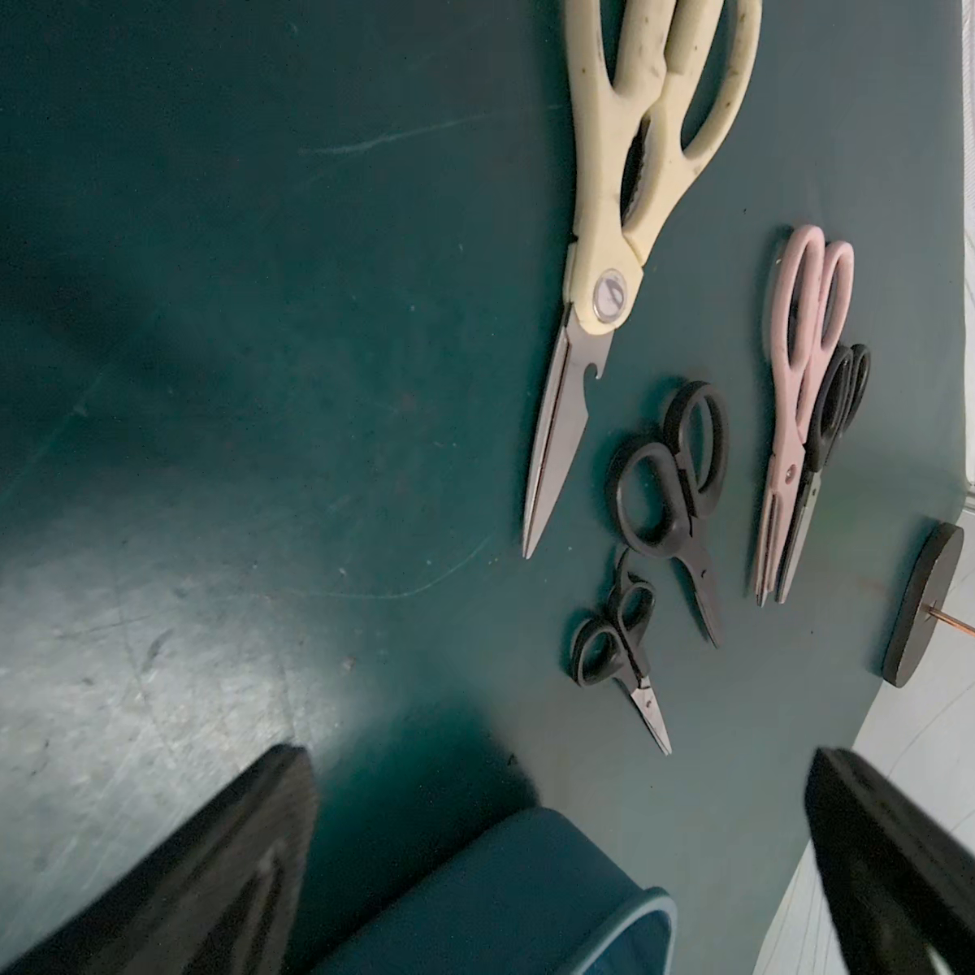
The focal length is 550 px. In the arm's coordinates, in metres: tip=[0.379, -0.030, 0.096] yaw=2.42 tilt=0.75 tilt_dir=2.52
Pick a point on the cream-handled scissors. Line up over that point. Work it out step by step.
Cream-handled scissors: at (638, 106)
Spot straight below the gripper: (360, 579)
Error right in the image ≈ 0.095 m
Error up in the image ≈ 0.113 m
Image right, in the arm's axes = (cos(yaw), sin(yaw)) = (cos(2.42), sin(2.42)) = (-0.751, 0.661)
Image up, in the arm's axes = (-sin(yaw), cos(yaw)) = (-0.661, -0.751)
Move = error right × image right + error up × image up = 0.095 × (-0.751, 0.661) + 0.113 × (-0.661, -0.751) = (-0.146, -0.022) m
Goal = tip + move = (0.379, -0.030) + (-0.146, -0.022) = (0.233, -0.052) m
Distance to move = √((-0.146)² + (-0.022)²) = 0.148 m
Lined up already (within 0.02 m)? 0.148 ≥ 0.02, so no
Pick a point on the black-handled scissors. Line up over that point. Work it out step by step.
Black-handled scissors: at (692, 492)
Spot straight below the gripper: (360, 579)
Error right in the image ≈ 0.143 m
Error up in the image ≈ -0.017 m (as if seen from straight overhead; perspective puts the point's pixel above the landing spot)
Image right, in the arm's axes = (cos(yaw), sin(yaw)) = (cos(2.42), sin(2.42)) = (-0.751, 0.661)
Image up, in the arm's axes = (-sin(yaw), cos(yaw)) = (-0.661, -0.751)
Move = error right × image right + error up × image up = 0.143 × (-0.751, 0.661) + (-0.017) × (-0.661, -0.751) = (-0.096, 0.107) m
Goal = tip + move = (0.379, -0.030) + (-0.096, 0.107) = (0.283, 0.077) m
Distance to move = √((-0.096)² + 0.107²) = 0.144 m
Lined up already (within 0.02 m)? 0.144 ≥ 0.02, so no
